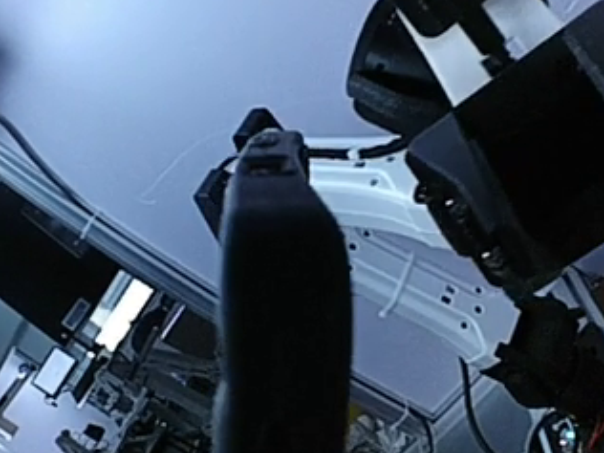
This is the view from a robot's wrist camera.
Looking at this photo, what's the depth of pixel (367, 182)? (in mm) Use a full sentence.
Measured from the camera, pixel (367, 182) is 400 mm away.
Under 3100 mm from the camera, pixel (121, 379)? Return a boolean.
false
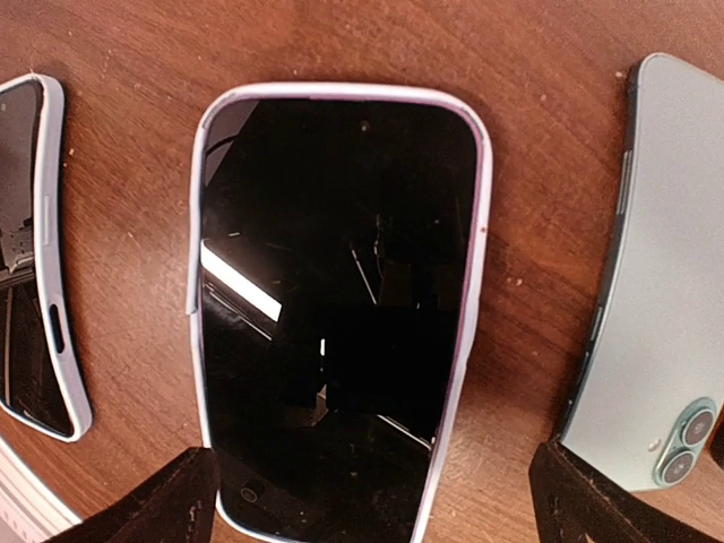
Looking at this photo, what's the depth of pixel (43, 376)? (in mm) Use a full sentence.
Measured from the camera, pixel (43, 376) is 113 mm away.
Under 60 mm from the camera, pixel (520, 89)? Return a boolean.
false
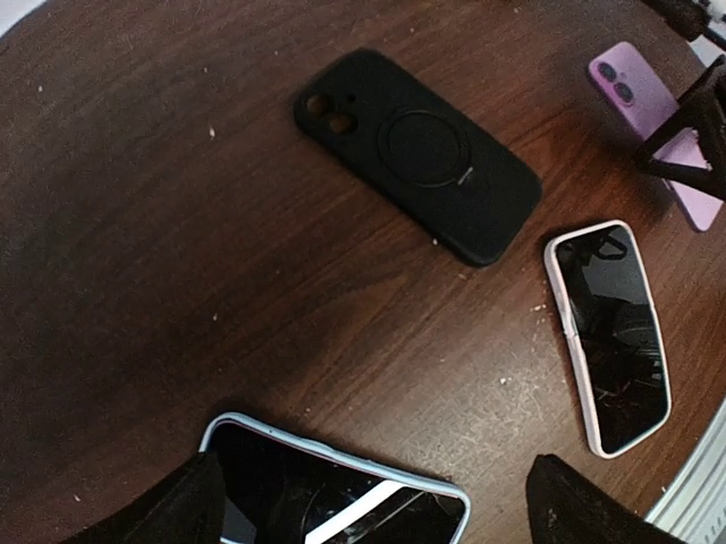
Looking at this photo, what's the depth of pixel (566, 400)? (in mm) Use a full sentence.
Measured from the camera, pixel (566, 400) is 213 mm away.
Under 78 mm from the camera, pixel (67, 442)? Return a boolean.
false
